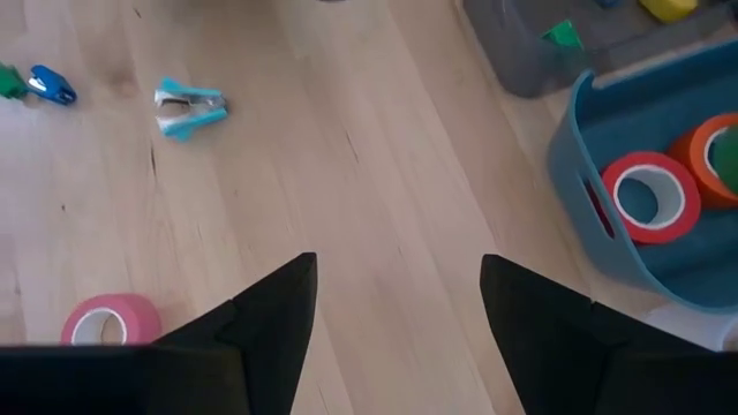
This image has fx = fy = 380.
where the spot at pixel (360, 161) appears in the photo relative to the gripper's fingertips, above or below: above
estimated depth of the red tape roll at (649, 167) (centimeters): 25.0
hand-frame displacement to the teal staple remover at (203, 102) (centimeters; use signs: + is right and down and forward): (-14.8, -2.8, 22.6)
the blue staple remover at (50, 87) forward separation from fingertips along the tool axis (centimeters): 24.5
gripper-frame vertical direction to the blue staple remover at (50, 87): up
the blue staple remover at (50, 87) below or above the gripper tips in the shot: above
